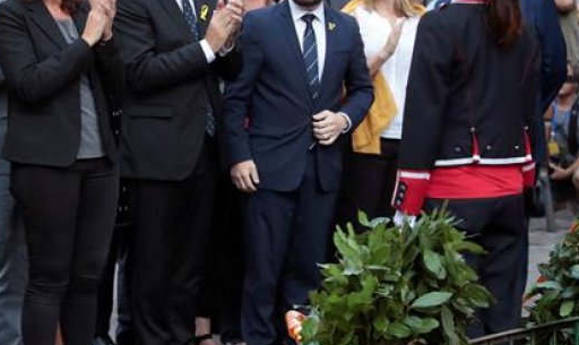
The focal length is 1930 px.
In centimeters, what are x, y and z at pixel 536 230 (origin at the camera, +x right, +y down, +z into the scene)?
(185, 43, 1456)

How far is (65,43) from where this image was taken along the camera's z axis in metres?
7.64

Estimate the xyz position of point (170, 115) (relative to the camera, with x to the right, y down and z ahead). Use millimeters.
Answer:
(-523, -248, 8436)

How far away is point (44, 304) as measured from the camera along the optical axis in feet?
24.9

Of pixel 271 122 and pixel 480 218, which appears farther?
pixel 271 122

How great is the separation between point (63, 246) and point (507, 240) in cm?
172

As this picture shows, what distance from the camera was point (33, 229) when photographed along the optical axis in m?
7.54

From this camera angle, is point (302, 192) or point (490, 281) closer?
point (490, 281)

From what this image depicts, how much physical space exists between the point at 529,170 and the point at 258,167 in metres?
1.93

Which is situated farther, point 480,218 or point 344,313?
point 480,218

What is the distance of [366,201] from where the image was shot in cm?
953

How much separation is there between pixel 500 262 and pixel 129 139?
6.45 ft

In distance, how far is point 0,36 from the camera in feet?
24.9

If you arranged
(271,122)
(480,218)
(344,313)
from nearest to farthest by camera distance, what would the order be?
(344,313)
(480,218)
(271,122)

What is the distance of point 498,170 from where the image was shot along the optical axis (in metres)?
7.16

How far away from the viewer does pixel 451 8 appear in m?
7.16

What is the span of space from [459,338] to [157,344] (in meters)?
2.89

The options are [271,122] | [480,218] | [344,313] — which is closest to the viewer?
[344,313]

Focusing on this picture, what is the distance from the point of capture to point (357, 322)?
5660mm

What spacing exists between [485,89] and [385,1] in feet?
8.94

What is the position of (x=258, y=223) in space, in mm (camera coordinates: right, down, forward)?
(-146, 239, 9061)

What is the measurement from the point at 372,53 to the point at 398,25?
20cm

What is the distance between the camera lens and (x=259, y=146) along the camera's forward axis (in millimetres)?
9032
